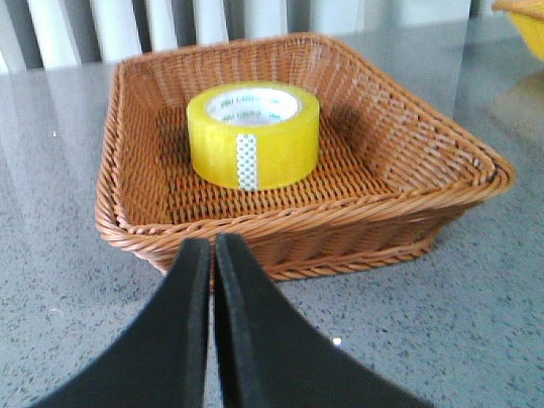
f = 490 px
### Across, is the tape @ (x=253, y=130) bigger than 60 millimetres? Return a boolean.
True

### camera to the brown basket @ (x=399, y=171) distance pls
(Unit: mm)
Roughly 371 millimetres.

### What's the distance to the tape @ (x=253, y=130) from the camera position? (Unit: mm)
Roughly 367 millimetres.

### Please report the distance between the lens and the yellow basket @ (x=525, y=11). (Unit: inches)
Roughly 22.0 inches.

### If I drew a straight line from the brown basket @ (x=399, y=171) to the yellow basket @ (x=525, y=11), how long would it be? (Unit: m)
Roughly 0.328 metres.

